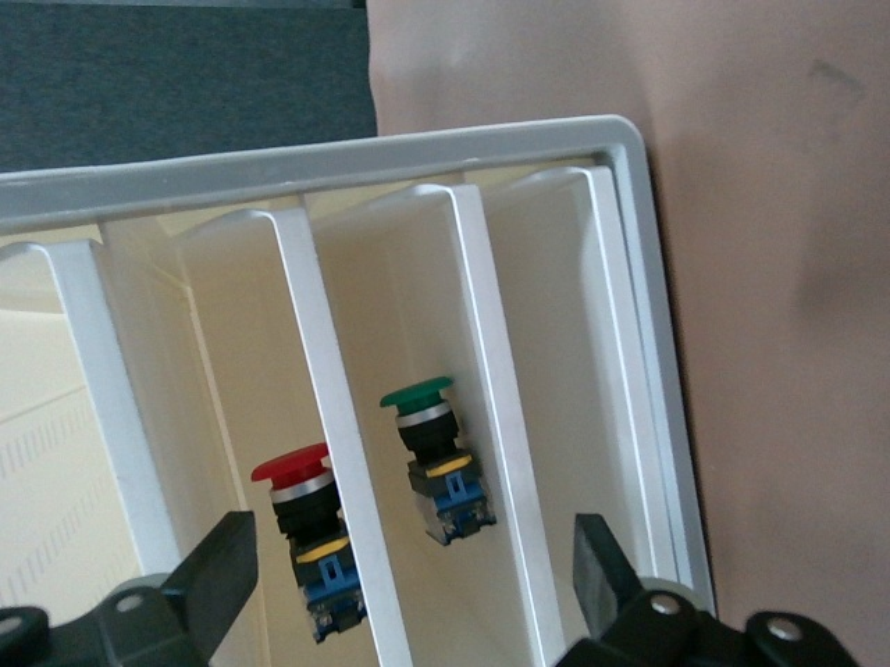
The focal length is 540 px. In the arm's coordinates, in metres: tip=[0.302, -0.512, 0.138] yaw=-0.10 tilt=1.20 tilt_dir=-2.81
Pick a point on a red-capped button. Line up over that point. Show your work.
Red-capped button: at (299, 520)
Going straight down, the gripper lands at: (755, 421)
Offset right in the image ≈ -0.070 m
Offset up in the image ≈ -0.045 m
Image right, in the arm's axes = (cos(yaw), sin(yaw)) = (cos(-0.10), sin(-0.10)) = (0.995, -0.100)
Image up, in the arm's axes = (-sin(yaw), cos(yaw)) = (0.100, 0.995)
Move = offset right × image right + offset up × image up = -0.070 × (0.995, -0.100) + (-0.045) × (0.100, 0.995) = (-0.074, -0.038) m
Goal = tip + move = (0.302, -0.512) + (-0.074, -0.038) = (0.228, -0.550) m
Distance to move = √((-0.074)² + (-0.038)²) = 0.083 m
Lined up already (within 0.02 m)? 0.083 ≥ 0.02, so no
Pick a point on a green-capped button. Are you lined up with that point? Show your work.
Green-capped button: at (430, 450)
Going straight down, the gripper lands at: (755, 421)
Offset right in the image ≈ -0.084 m
Offset up in the image ≈ -0.041 m
Image right, in the arm's axes = (cos(yaw), sin(yaw)) = (cos(-0.10), sin(-0.10)) = (0.995, -0.100)
Image up, in the arm's axes = (-sin(yaw), cos(yaw)) = (0.100, 0.995)
Move = offset right × image right + offset up × image up = -0.084 × (0.995, -0.100) + (-0.041) × (0.100, 0.995) = (-0.088, -0.032) m
Goal = tip + move = (0.302, -0.512) + (-0.088, -0.032) = (0.214, -0.544) m
Distance to move = √((-0.088)² + (-0.032)²) = 0.094 m
Lined up (within 0.02 m)? 0.094 ≥ 0.02, so no
